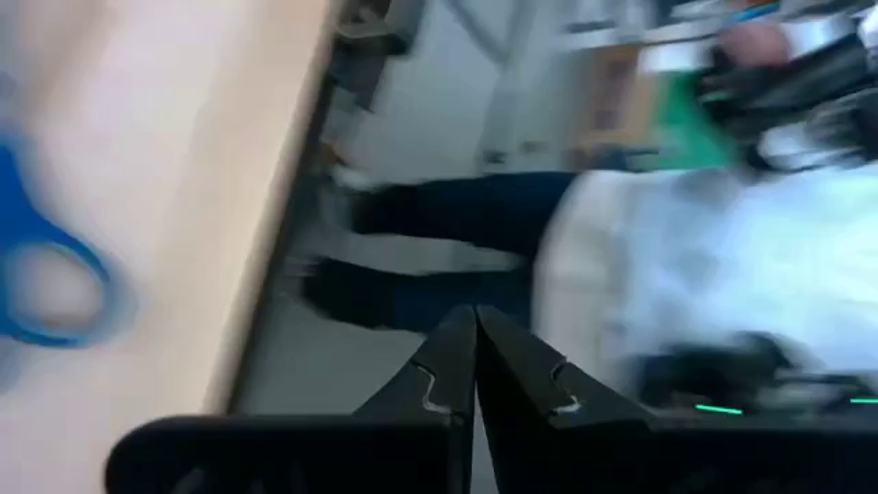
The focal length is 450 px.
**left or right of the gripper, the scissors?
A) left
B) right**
A

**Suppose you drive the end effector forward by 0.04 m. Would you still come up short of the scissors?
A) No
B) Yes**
B

